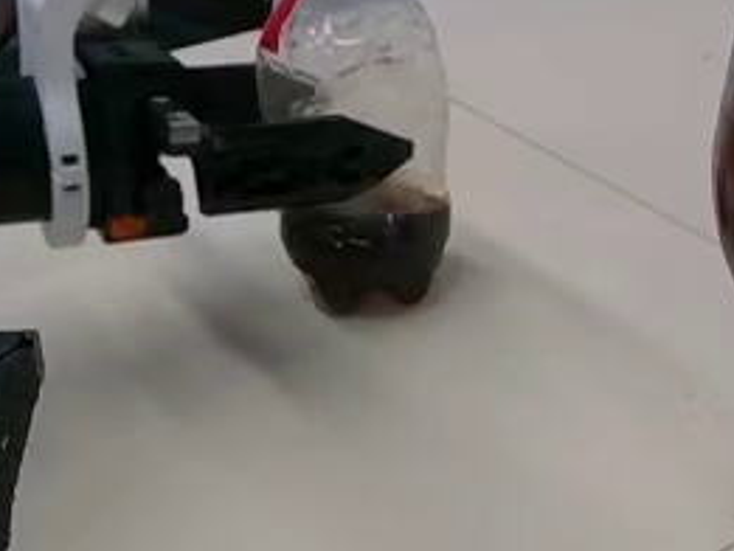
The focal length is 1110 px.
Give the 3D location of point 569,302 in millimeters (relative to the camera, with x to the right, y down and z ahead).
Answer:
(76, 10, 425)

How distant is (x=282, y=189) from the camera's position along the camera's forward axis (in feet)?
1.22

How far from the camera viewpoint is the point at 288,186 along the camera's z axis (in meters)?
0.37

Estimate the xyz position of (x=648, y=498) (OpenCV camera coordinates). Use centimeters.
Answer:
(8.2, 6.6, 33.2)

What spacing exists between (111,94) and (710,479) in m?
0.22

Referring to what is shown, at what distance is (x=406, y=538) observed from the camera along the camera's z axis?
0.33 metres

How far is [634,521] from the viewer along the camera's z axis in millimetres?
325

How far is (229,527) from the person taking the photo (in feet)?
1.09

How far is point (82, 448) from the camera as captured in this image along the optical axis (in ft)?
1.20

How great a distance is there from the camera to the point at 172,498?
0.34m

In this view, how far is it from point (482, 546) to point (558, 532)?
0.02 m

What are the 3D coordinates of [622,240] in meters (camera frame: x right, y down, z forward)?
(0.104, -0.014, 0.459)

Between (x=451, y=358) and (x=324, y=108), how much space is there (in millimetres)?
99

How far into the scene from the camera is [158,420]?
0.38 m

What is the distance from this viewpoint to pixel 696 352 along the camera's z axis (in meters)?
0.39

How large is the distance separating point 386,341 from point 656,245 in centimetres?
12.4

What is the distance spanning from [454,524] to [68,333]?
0.593 feet

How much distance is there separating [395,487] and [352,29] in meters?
0.15
